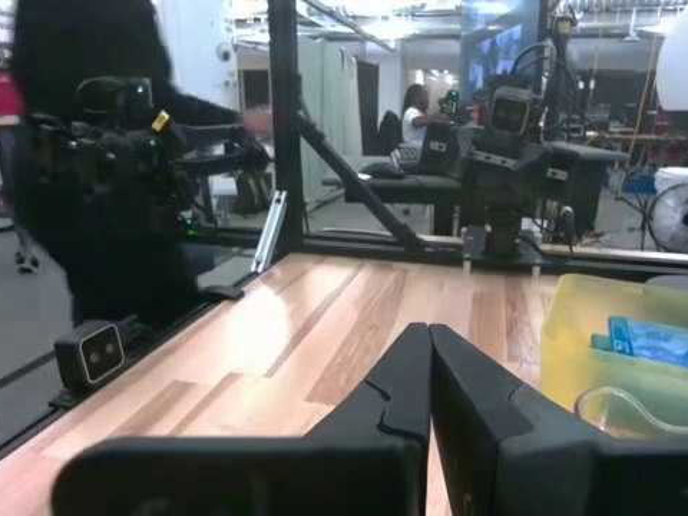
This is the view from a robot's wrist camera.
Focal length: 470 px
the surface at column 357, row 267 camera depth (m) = 0.75
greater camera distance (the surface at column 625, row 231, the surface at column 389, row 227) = surface at column 625, row 231
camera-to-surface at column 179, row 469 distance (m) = 0.04
